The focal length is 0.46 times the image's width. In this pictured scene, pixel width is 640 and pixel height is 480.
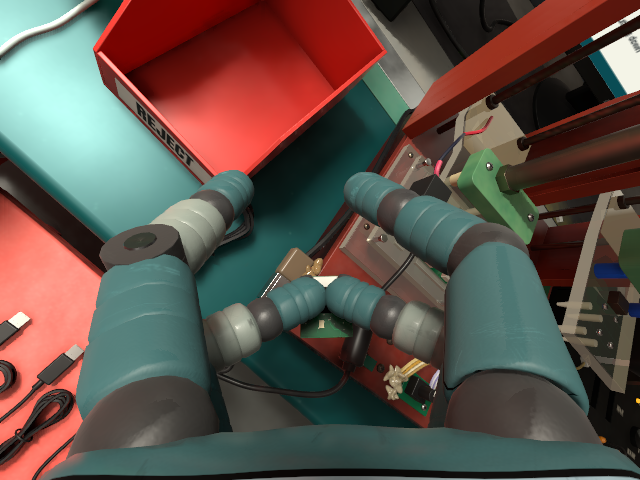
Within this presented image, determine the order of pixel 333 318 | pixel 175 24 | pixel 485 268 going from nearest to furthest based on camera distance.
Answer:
1. pixel 485 268
2. pixel 333 318
3. pixel 175 24

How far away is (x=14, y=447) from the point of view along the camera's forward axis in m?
0.299

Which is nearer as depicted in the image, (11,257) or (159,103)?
(159,103)

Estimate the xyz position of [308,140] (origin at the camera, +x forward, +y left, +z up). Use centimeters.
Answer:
(27.7, 1.0, 9.0)

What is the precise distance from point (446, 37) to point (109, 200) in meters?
0.419

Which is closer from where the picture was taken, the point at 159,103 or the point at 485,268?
the point at 485,268

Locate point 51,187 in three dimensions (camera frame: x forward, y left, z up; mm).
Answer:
(191, 167, 33)

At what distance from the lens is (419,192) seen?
18.3cm

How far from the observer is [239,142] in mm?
245

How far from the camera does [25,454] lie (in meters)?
0.311

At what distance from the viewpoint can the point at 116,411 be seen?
0.041 metres

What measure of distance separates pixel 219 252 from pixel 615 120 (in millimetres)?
294

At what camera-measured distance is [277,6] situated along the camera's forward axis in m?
0.267

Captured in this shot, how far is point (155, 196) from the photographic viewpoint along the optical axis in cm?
21.5

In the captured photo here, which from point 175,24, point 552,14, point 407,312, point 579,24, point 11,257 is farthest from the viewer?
point 11,257

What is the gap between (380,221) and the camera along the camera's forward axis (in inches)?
3.92

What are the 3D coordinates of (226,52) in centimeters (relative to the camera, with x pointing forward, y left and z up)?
(24.9, 7.6, 15.2)

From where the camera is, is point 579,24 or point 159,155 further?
point 159,155

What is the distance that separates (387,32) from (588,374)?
1.398ft

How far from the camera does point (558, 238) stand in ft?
1.081

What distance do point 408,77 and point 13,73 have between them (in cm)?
33.9

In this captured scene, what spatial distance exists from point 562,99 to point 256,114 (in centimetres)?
49.8

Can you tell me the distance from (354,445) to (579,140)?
28.2 cm
